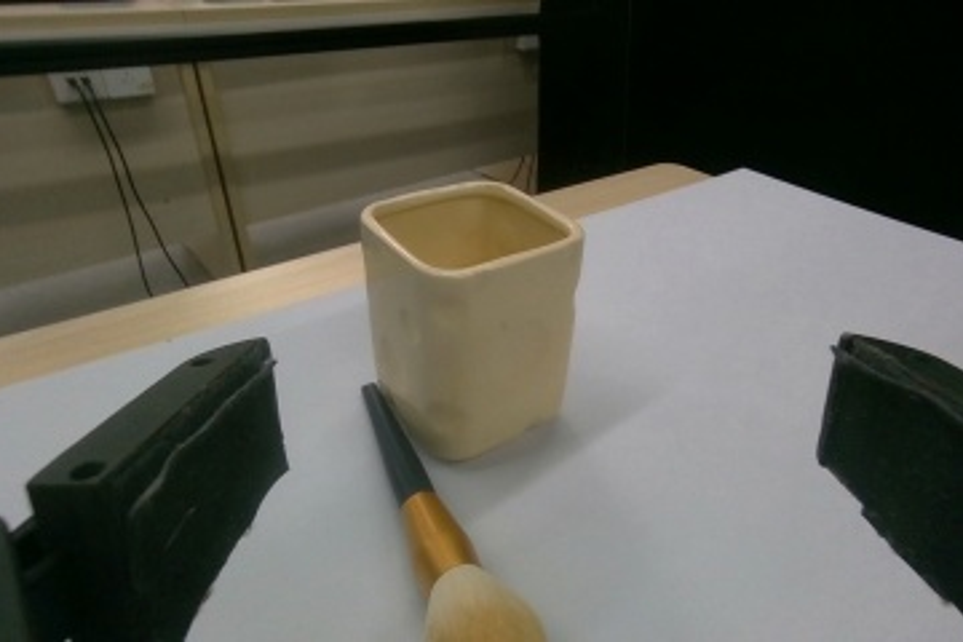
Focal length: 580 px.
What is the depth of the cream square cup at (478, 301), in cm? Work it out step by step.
True size ~ 13.3 cm
Opposite edges: (466, 183), (494, 449)
Size in the image = sqrt((494 - 466)**2 + (449 - 183)**2) = 267 px
Depth = focal length * true size / size in the image = 580 * 13.3 / 267 = 28.9 cm
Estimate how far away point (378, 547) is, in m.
0.24
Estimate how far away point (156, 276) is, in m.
1.35
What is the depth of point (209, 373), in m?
0.08
